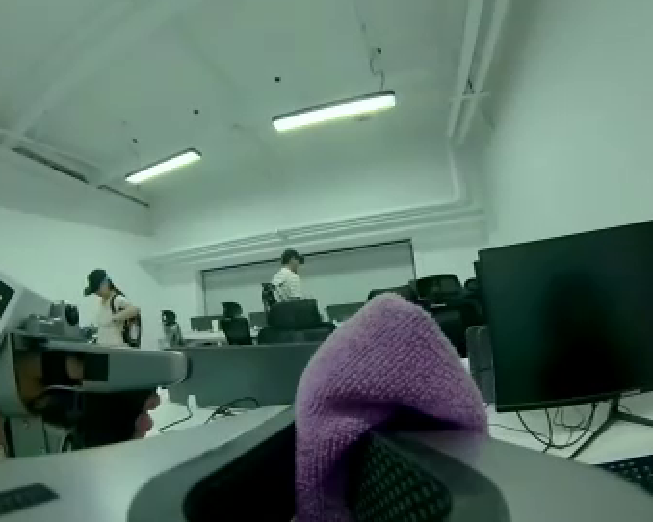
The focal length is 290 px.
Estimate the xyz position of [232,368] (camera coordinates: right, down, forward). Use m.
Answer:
(-0.358, 0.409, 1.033)

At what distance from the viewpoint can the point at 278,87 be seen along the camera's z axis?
2974mm

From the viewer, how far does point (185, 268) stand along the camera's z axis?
4994 millimetres

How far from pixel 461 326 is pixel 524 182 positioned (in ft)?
5.395

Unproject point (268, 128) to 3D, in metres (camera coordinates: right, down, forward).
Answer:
(-0.764, -1.768, 3.625)

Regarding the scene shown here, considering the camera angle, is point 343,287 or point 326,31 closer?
point 326,31

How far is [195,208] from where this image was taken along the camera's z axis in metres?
4.852

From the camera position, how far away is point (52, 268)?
10.331 ft

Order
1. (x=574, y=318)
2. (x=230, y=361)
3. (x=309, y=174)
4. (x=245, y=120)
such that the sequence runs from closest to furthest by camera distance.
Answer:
(x=574, y=318) < (x=230, y=361) < (x=245, y=120) < (x=309, y=174)

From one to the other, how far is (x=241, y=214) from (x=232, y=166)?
0.799 m

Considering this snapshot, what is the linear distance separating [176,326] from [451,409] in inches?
169.80

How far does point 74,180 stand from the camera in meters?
3.693

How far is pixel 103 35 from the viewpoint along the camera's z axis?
68.72 inches

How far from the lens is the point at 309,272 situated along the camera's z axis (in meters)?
4.540

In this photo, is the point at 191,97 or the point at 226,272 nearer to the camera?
the point at 191,97

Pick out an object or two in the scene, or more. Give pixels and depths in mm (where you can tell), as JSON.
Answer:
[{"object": "cloth", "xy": [357, 420], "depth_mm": 70}, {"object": "monitor", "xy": [605, 309]}]

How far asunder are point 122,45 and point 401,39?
2.590 metres

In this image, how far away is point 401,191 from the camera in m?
3.914
